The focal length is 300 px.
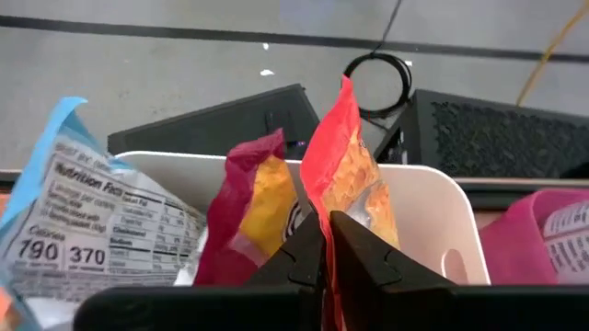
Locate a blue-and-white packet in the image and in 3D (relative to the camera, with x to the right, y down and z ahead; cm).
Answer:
[83, 221], at (-7.3, 1.8, 10.0)

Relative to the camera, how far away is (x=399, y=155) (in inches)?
28.03

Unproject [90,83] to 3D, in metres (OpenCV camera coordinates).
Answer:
(-0.896, -0.372, 1.282)

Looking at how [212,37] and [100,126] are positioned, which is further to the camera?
[212,37]

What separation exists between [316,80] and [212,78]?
1.567 feet

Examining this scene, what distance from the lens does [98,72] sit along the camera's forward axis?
4.309 ft

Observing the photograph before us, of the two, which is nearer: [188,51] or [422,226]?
[422,226]

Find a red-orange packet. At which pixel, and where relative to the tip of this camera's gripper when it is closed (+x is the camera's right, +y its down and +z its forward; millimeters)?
(350,170), offset (11, -18, 7)

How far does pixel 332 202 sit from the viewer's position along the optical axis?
10.8 centimetres

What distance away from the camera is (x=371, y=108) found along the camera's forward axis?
1.33m

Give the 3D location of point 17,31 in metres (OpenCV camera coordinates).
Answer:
(-1.300, -0.639, 1.379)

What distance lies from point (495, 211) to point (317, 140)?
0.20 metres

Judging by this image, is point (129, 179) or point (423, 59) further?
point (423, 59)

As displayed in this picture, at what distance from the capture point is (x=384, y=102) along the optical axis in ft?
4.43

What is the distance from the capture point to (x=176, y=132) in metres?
0.65

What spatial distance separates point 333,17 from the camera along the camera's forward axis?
5.277 ft

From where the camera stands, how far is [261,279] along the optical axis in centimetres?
6.1

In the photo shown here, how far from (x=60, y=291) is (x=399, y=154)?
705mm

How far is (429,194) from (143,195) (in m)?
0.15
